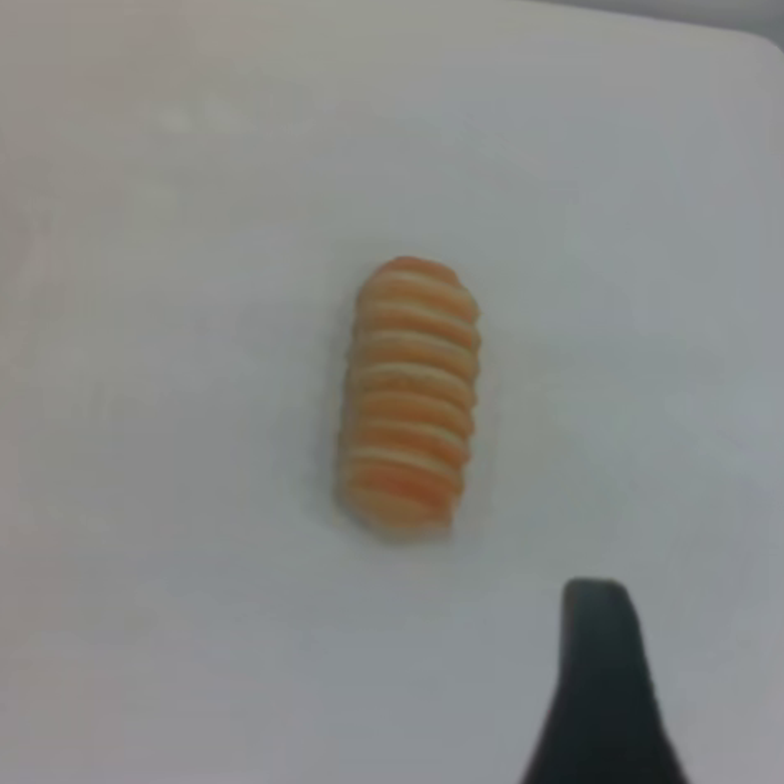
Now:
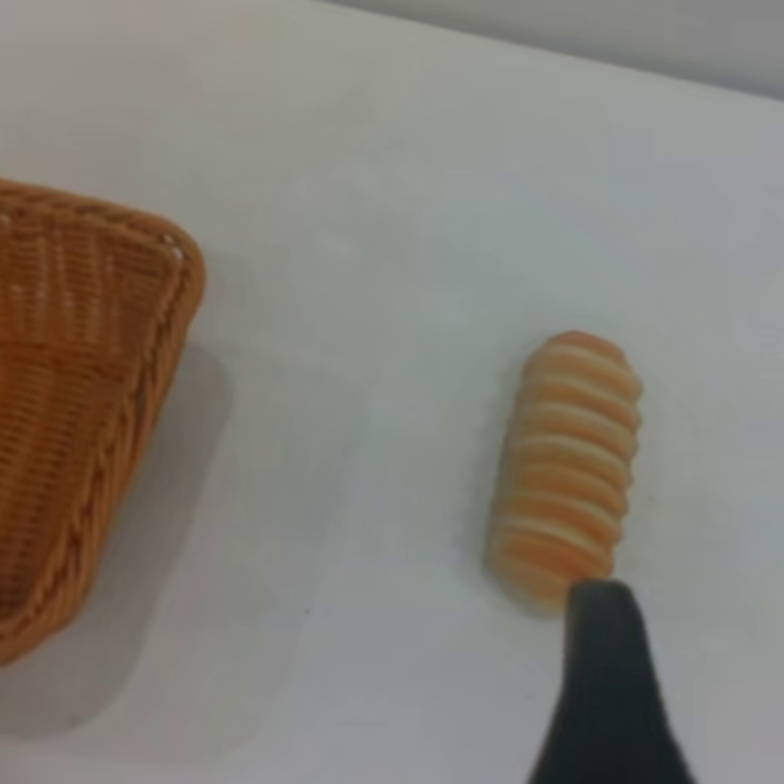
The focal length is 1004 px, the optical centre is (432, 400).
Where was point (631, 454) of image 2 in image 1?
[473, 374]
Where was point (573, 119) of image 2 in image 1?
[388, 43]
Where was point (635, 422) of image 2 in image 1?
[475, 343]
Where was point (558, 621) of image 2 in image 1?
[418, 551]
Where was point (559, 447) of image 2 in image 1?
[401, 373]
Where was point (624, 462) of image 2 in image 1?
[467, 383]
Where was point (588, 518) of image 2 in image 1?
[434, 440]
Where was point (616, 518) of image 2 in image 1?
[463, 439]
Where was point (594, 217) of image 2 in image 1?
[418, 141]
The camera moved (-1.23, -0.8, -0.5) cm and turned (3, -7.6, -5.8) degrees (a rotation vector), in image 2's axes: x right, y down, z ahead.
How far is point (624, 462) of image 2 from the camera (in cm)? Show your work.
Same point in image 1: (467, 383)
Lens distortion: small
Without the rotation = (467, 383) rotated by (-3, 7.6, 5.8) degrees = (600, 446)
Disparity in x = 600 − 624 = -24 px
Pixels from centre = 600 − 432 = 168 px
Depth = (focal length × move right − pixels from centre × move ahead) ÷ disparity = (1004 × (-1.23) − 168 × (-0.5)) ÷ (-24) = (-1234.92 − (-84)) ÷ (-24) = -1150.92 ÷ (-24) = 48.0 cm
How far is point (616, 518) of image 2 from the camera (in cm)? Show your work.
Same point in image 1: (463, 439)
Lens distortion: small
Without the rotation = (463, 439) rotated by (-3, 7.6, 5.8) degrees = (591, 502)
Disparity in x = 591 − 616 = -25 px
Pixels from centre = 591 − 432 = 159 px
Depth = (focal length × move right − pixels from centre × move ahead) ÷ disparity = (1004 × (-1.23) − 159 × (-0.5)) ÷ (-25) = (-1234.92 − (-79.5)) ÷ (-25) = -1155.42 ÷ (-25) = 46.2 cm
